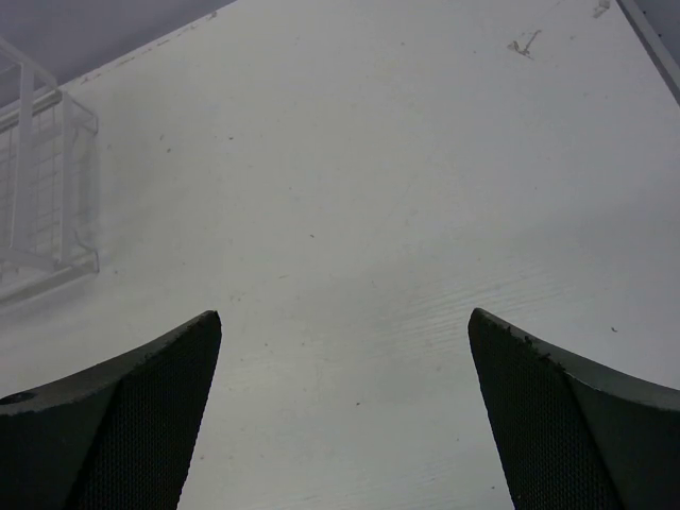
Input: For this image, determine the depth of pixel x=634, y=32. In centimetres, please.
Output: approximately 40.1 cm
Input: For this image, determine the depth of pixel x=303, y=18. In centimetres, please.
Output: approximately 53.6 cm
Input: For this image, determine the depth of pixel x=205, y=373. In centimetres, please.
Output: approximately 13.6 cm
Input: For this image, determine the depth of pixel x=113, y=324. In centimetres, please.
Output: approximately 48.8 cm
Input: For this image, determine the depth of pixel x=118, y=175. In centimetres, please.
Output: approximately 55.6 cm
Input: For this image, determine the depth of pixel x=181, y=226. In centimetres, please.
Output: approximately 49.8 cm
